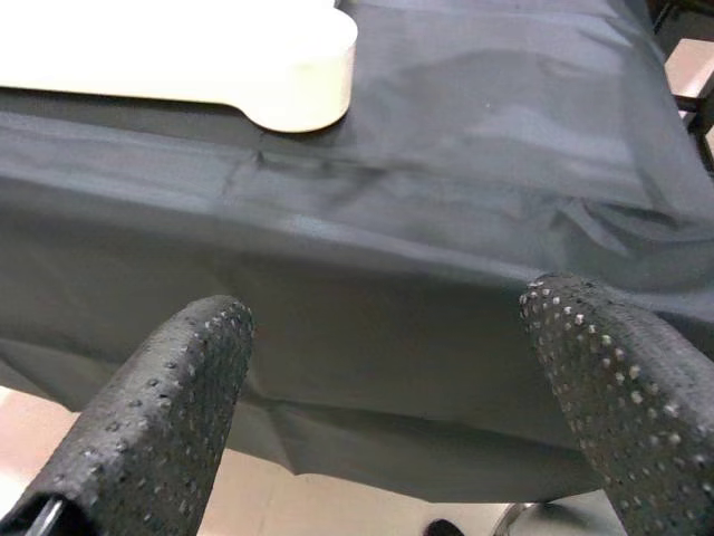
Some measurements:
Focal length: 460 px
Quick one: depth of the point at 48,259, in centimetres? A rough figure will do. Depth: 23cm.
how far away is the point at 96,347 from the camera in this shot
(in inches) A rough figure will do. 12in from the camera.
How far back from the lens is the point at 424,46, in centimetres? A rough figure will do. Somewhere near 27cm.
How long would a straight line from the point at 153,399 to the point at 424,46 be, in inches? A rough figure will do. Best guess: 10in.
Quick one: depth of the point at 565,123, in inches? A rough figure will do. 9in.
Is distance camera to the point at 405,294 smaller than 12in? Yes
